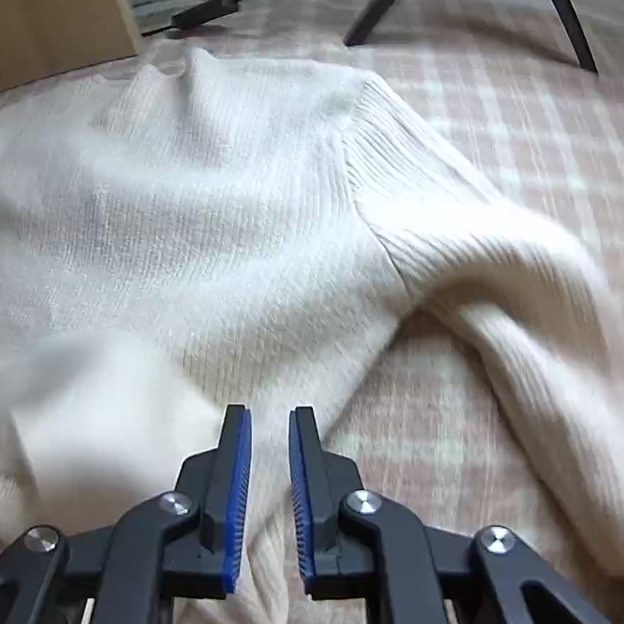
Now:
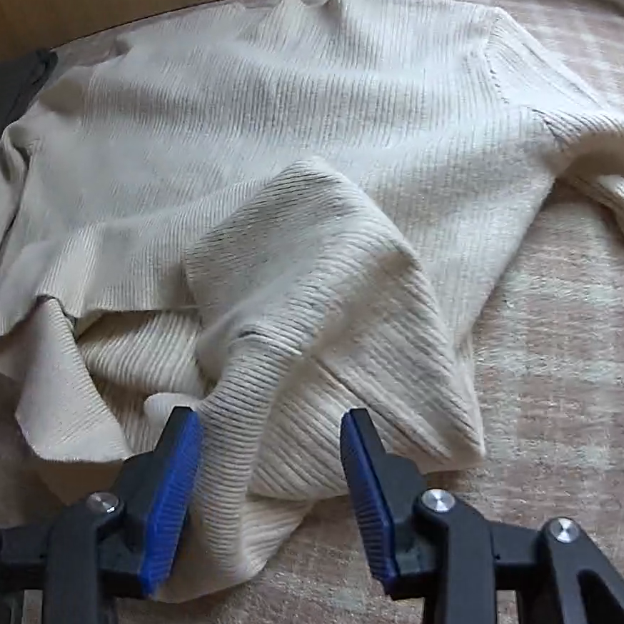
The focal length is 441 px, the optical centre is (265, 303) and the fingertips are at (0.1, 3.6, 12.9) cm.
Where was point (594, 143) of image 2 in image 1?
[453, 273]
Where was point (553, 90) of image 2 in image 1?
[426, 180]
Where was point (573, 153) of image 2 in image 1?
[423, 289]
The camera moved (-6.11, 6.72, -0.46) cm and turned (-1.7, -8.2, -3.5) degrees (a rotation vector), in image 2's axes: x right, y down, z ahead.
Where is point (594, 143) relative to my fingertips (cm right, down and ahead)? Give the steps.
In image 1: (453, 273)
Lens distortion: too large to triangulate
Depth by eye ≈ 17.3 cm
Right of the camera ≈ 17.4 cm
Down from the camera ≈ -8.5 cm
From the fingertips = (right, down, depth) - fingertips = (17.4, -8.5, 17.3) - (0.1, 3.6, 12.9) = (17.3, -12.1, 4.4) cm
Between the fingers? no
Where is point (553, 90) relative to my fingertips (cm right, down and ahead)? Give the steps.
In image 1: (426, 180)
Lens distortion: too large to triangulate
Depth by eye ≈ 20.9 cm
Right of the camera ≈ 18.1 cm
Down from the camera ≈ -13.4 cm
From the fingertips = (right, down, depth) - fingertips = (18.1, -13.4, 20.9) - (0.1, 3.6, 12.9) = (18.0, -17.0, 8.0) cm
Between the fingers? no
